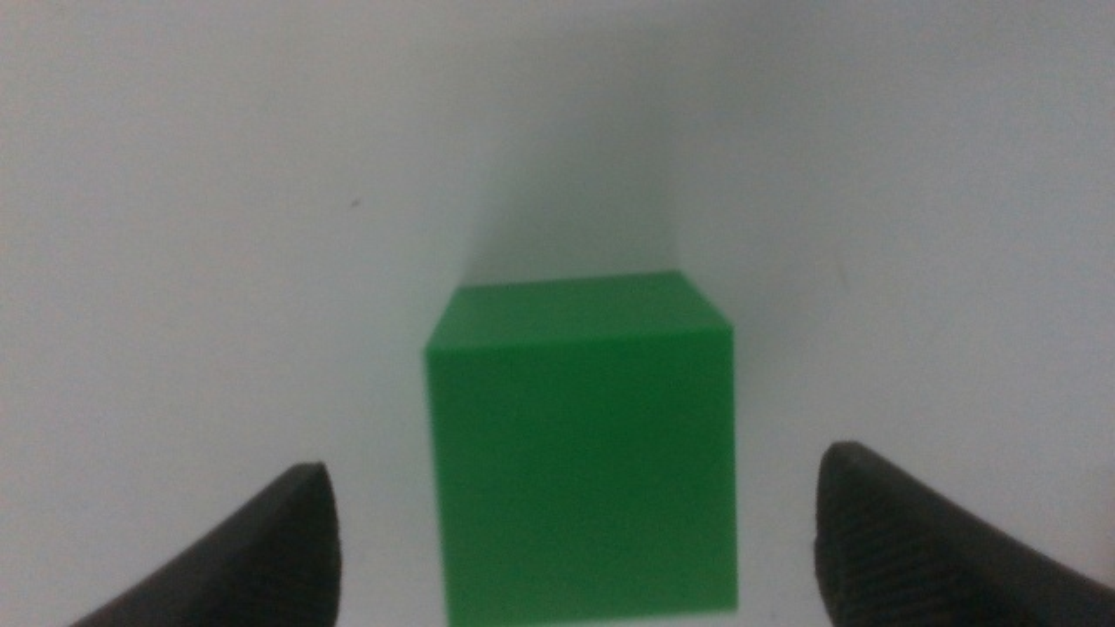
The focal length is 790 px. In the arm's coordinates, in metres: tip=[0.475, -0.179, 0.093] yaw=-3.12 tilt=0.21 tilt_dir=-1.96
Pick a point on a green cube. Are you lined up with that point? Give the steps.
Green cube: pixel (584, 448)
Where the gripper would land: (575, 494)
Error right in the image ≈ 0.002 m
Error up in the image ≈ 0.008 m
Image right, in the arm's axes = (cos(yaw), sin(yaw)) = (cos(-3.12), sin(-3.12)) = (-1.000, -0.022)
Image up, in the arm's axes = (-sin(yaw), cos(yaw)) = (0.022, -1.000)
Move = error right · image right + error up · image up = 0.002 · (-1.000, -0.022) + 0.008 · (0.022, -1.000) = (-0.002, -0.008) m
New position = tip + move = (0.475, -0.179) + (-0.002, -0.008) = (0.473, -0.187) m
Length of the move = √((-0.002)² + (-0.008)²) = 0.008 m
Lined up (within 0.02 m)? 0.008 < 0.02, so yes
